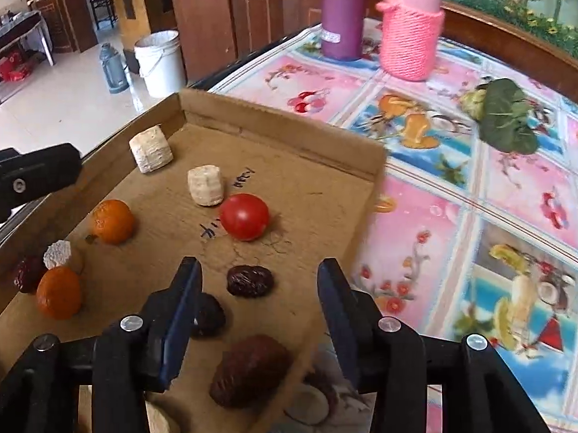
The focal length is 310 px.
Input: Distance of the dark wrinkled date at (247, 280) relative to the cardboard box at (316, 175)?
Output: Approx. 11.1 cm
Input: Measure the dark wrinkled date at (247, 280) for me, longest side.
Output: Approx. 2.7 cm
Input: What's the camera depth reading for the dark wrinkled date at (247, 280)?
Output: Approx. 16.8 cm
